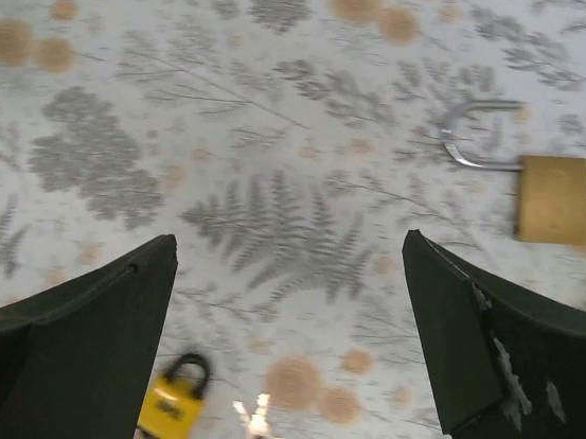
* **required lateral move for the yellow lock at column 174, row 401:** left
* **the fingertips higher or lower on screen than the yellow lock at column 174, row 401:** higher
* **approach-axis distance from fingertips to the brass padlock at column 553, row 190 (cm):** 11.9
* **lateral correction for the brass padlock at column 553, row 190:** right
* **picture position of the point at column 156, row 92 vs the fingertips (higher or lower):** higher
